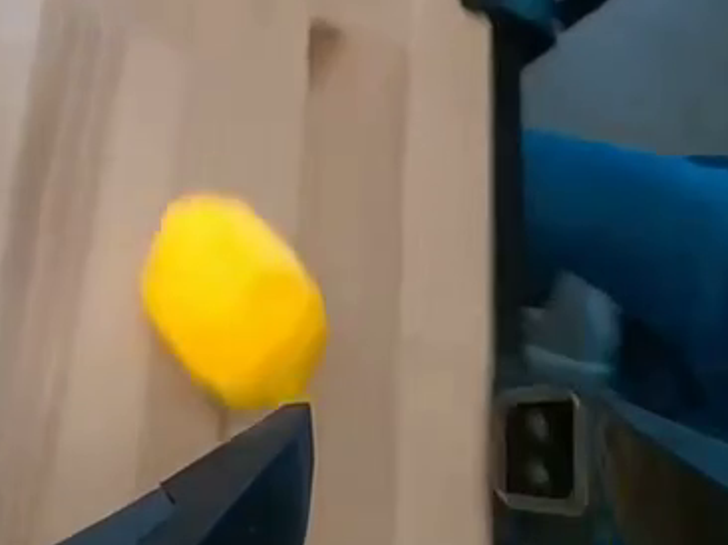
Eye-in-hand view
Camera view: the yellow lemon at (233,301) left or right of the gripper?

Left

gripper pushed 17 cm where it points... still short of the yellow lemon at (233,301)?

No

